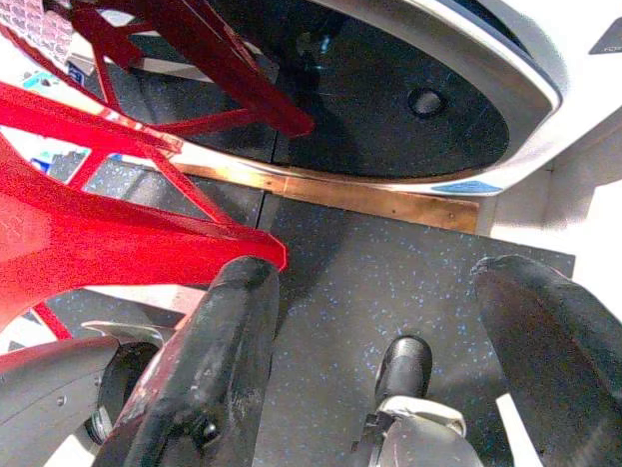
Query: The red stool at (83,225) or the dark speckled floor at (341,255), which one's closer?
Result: The red stool.
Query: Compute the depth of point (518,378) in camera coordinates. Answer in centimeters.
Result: Around 8.4 cm.
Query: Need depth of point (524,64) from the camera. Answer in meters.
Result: Around 0.191 m.
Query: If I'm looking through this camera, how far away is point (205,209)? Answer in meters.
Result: Around 0.622 m.
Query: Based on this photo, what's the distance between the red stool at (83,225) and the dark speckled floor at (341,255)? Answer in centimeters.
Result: Around 39.3 cm.
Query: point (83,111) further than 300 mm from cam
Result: Yes.
